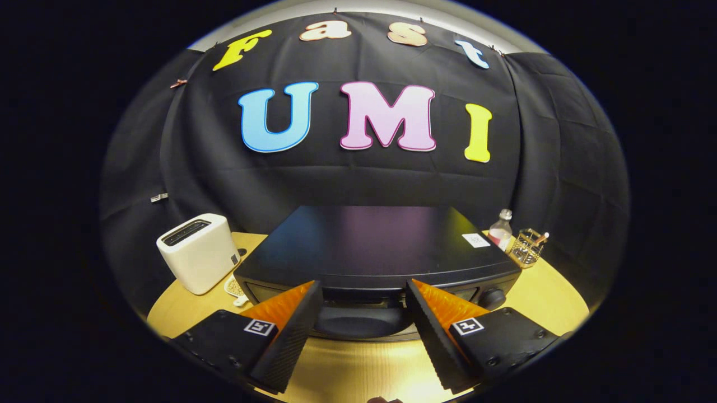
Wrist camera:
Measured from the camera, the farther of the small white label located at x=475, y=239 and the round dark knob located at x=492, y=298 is the small white label.
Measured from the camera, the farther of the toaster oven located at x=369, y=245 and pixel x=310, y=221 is pixel x=310, y=221.
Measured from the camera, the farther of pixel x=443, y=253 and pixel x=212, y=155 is pixel x=212, y=155.
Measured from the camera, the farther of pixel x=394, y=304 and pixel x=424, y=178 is pixel x=424, y=178.
